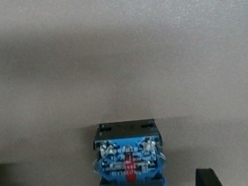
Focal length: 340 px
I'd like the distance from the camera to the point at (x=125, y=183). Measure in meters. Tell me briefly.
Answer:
About 0.180 m from the camera.
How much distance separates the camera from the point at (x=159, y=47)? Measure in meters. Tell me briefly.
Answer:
It's roughly 0.190 m from the lens.
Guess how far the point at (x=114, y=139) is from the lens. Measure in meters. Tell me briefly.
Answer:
The depth is 0.178 m.
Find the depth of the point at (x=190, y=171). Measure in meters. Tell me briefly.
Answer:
0.208 m from the camera.
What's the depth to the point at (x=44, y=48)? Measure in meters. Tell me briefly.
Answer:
Somewhere near 0.191 m.
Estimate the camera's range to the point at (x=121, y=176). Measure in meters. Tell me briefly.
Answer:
Approximately 0.181 m.
